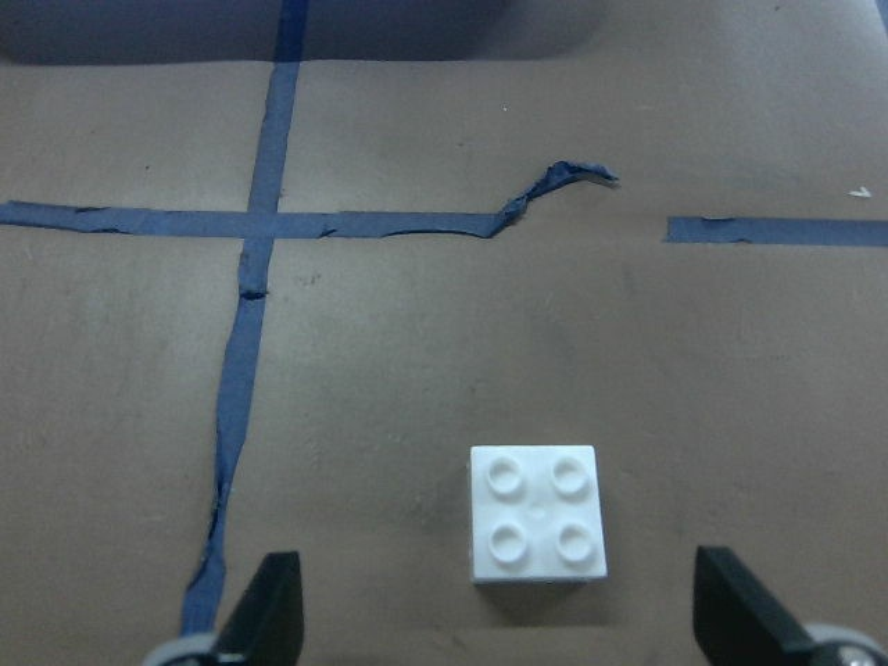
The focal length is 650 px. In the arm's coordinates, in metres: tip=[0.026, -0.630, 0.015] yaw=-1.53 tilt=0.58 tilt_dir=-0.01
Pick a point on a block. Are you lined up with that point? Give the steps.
Block: at (537, 533)
Spot straight below the gripper: (494, 565)
Error right in the picture: about 0.010 m
Error up in the picture: about 0.006 m
Picture right, in the arm's axes = (cos(yaw), sin(yaw)) = (cos(-1.53), sin(-1.53)) = (0.041, -0.999)
Picture up, in the arm's axes = (-sin(yaw), cos(yaw)) = (0.999, 0.041)
Move = error right * picture right + error up * picture up = 0.010 * (0.041, -0.999) + 0.006 * (0.999, 0.041) = (0.006, -0.010) m
Target = tip + move = (0.026, -0.630) + (0.006, -0.010) = (0.032, -0.640) m
Distance to move = sqrt(0.006^2 + (-0.010)^2) = 0.012 m
Lined up (within 0.02 m)? 0.012 < 0.02, so yes
